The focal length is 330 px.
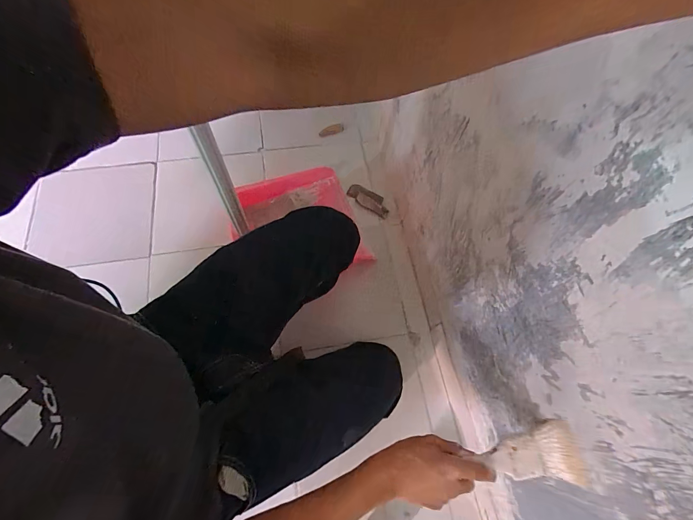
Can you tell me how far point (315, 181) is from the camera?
0.907 meters

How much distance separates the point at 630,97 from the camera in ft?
0.876

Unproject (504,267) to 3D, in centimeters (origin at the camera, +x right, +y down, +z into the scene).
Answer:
(22.4, 1.1, 46.5)

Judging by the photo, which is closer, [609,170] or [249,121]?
[609,170]

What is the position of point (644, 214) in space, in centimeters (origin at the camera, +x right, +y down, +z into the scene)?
(24.6, -3.8, 27.0)

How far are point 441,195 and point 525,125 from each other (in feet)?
0.755

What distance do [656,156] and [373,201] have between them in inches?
27.90

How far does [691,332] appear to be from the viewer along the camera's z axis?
247 mm

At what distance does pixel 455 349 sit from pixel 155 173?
87.1 cm

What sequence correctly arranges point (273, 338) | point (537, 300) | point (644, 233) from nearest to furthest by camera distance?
point (644, 233), point (537, 300), point (273, 338)

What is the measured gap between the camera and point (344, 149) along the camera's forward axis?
1044 millimetres

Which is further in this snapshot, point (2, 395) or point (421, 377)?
point (421, 377)

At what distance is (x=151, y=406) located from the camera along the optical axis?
34.0cm

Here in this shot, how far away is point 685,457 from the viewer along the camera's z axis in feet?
0.863

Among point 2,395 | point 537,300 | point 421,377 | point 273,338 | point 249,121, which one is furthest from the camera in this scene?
point 249,121

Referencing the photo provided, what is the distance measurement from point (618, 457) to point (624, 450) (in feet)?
0.049

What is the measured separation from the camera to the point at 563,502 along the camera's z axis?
406 millimetres

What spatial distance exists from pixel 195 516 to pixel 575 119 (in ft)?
1.860

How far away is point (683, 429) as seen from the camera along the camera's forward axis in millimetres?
262

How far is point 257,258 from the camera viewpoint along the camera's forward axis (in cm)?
57.8

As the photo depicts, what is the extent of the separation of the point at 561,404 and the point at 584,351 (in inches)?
3.50

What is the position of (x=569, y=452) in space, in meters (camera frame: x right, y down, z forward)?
(0.263, 0.227, 0.385)
